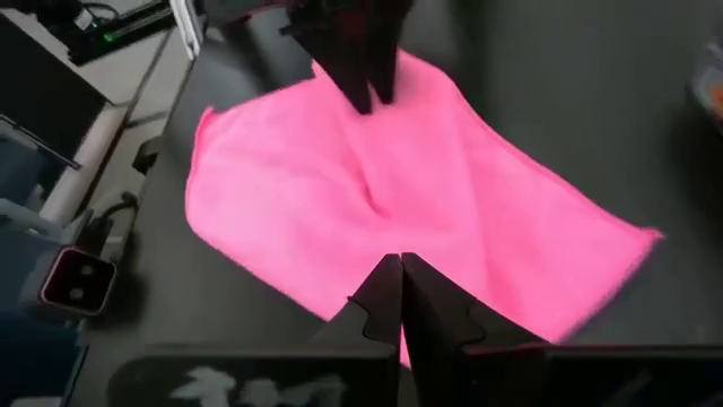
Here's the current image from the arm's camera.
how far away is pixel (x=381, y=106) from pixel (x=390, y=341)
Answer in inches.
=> about 10 in
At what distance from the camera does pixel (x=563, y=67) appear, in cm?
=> about 25 cm
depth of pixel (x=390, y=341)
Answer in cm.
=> about 6 cm
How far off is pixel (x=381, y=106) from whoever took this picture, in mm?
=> about 283 mm
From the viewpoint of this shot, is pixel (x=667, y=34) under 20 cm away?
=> no
